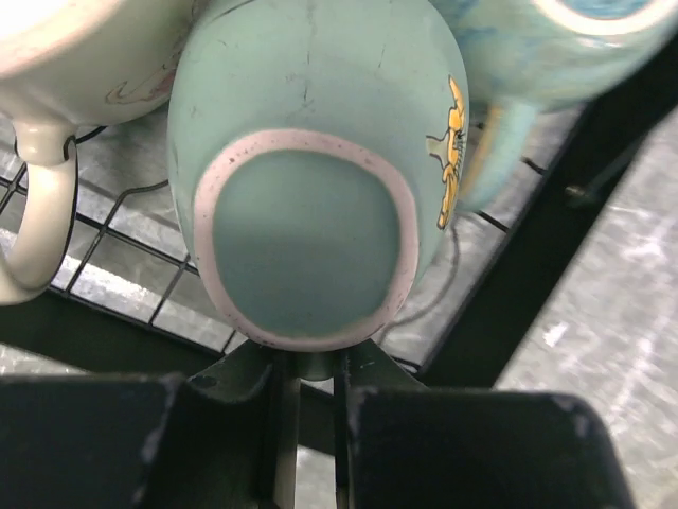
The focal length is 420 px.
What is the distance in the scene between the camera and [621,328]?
295 millimetres

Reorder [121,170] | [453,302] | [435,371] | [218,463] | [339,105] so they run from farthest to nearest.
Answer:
[453,302] → [435,371] → [121,170] → [339,105] → [218,463]

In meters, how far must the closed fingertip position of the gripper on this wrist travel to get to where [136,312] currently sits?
0.112

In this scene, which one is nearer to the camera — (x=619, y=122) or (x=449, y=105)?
(x=449, y=105)

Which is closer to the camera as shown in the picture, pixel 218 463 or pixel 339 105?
pixel 218 463

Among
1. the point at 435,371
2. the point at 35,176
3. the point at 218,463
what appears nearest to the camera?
the point at 218,463

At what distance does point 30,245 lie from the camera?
5.22 inches

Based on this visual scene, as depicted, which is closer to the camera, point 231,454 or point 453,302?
point 231,454

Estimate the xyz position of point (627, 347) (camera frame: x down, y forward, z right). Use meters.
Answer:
(0.066, 0.301, 0.213)

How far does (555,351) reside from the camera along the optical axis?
0.284 meters

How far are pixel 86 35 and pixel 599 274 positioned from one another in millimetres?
306

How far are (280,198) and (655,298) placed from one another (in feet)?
1.076

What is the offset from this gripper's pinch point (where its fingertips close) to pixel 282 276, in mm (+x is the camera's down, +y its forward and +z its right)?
(-14, -67, -5)

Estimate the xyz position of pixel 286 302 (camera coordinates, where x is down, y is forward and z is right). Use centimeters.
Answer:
(0.9, 8.4, -1.0)

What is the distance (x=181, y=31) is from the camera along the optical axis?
0.348 feet

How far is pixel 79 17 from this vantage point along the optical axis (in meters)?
0.067

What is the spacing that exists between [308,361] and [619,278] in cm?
27.8

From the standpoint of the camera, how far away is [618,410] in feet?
1.030

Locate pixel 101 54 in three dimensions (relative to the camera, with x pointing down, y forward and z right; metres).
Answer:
(-0.040, 0.081, -0.047)

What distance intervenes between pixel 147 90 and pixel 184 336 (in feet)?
0.433

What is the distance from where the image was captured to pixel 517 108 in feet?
0.429

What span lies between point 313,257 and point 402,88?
0.120ft

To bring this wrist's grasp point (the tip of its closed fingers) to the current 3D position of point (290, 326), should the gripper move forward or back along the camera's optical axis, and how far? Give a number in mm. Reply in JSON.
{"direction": "back", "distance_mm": 63}

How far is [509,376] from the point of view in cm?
27.9

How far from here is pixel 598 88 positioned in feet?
0.422

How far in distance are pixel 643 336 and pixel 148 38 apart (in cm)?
35.7

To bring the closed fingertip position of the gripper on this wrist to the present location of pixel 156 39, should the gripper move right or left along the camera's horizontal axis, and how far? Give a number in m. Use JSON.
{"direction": "left", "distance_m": 0.037}
